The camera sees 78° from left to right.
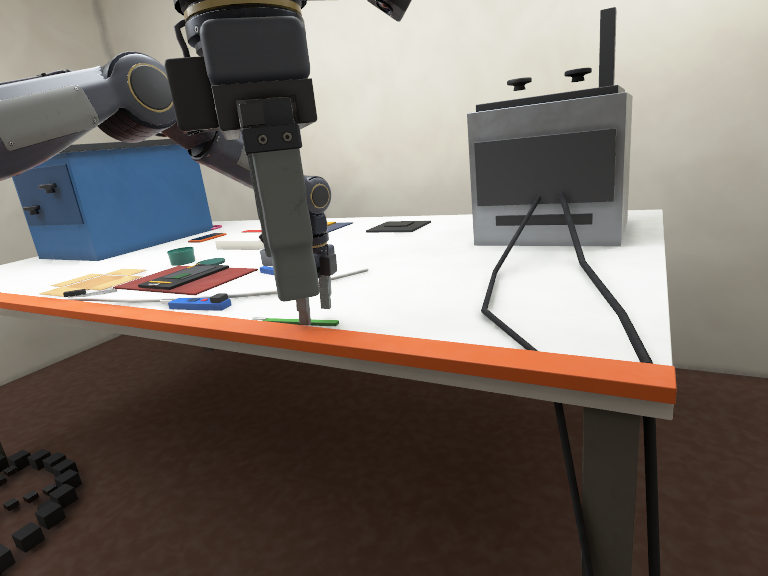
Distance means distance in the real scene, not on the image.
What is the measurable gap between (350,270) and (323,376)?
4.213 feet

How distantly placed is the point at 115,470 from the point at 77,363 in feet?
4.755

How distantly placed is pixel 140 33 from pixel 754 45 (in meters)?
3.310

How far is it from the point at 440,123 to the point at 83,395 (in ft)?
7.774

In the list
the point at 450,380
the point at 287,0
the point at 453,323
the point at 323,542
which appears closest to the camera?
the point at 287,0

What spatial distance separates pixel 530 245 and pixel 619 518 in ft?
2.682

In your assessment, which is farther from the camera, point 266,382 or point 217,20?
point 266,382

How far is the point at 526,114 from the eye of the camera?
125.9 cm

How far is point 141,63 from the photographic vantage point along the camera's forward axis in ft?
1.908

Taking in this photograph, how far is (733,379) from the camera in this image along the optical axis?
2034 mm

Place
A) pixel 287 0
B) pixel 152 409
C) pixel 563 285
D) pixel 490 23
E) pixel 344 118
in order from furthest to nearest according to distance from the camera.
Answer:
pixel 344 118 > pixel 152 409 > pixel 490 23 > pixel 563 285 > pixel 287 0

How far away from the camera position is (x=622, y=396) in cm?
58.4

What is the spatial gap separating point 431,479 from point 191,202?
1642mm

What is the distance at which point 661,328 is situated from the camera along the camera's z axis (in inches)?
29.81

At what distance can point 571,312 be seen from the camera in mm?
860

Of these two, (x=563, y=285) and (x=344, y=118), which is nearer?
(x=563, y=285)

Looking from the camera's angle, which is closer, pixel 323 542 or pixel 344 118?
pixel 323 542

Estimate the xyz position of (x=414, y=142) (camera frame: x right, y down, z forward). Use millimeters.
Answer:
(156, -743, 2430)

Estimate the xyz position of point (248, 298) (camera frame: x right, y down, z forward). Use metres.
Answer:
(-0.333, 0.026, 1.169)

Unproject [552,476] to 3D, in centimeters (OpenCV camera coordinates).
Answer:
(56.6, 63.3, 159.7)

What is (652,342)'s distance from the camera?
715 mm

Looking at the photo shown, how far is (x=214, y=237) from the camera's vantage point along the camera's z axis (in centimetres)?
212.0

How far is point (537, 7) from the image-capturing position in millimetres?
1990
